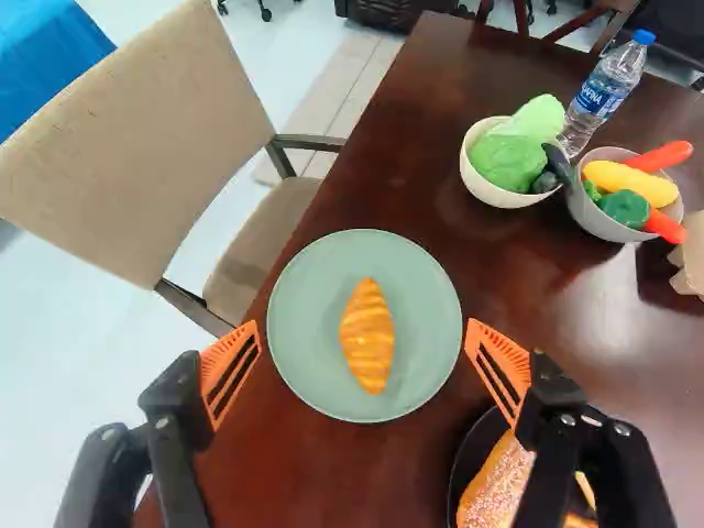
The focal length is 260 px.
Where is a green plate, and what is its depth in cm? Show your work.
Pixel: (301, 367)
Edges: (364, 229), (364, 422)
Apparent size = 422 − 229 = 193 px
True size ≈ 26.3 cm
Distance = focal length × true size ÷ apparent size = 260 × 26.3 ÷ 193 = 35.4 cm
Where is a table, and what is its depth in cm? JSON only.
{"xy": [436, 132], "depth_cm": 52.1}
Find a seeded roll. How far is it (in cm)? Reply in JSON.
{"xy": [496, 483], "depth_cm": 25.1}
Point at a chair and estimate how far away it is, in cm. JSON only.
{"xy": [121, 166], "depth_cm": 43.9}
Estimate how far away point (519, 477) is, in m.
0.25
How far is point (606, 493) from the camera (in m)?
0.09
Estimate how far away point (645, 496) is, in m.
0.08
